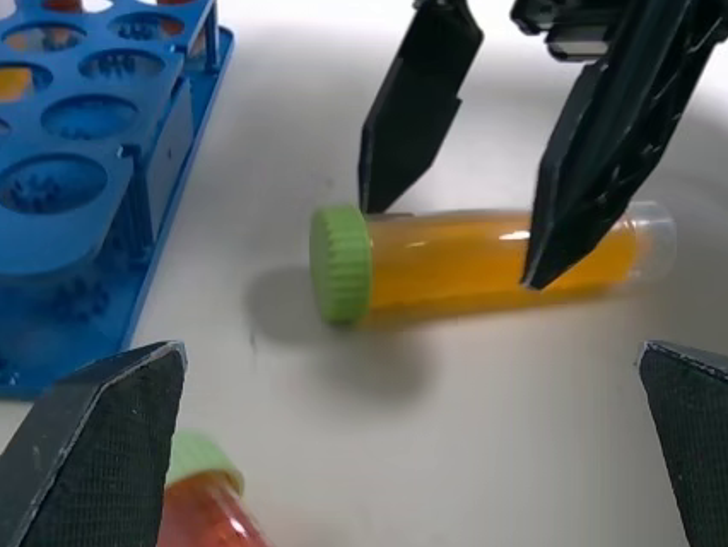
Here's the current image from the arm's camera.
Relative to the camera, the surface at [289, 515] is deeper than the surface at [696, 382] by three inches.
The camera is separated from the surface at [113, 539] by three inches.
The z-distance from the camera to the surface at [55, 364] is seven inches.
The camera is separated from the surface at [328, 397] by seven inches.
The surface at [178, 248] has a depth from the camera of nine inches.
The distance between the lens and the surface at [417, 50] is nine inches.
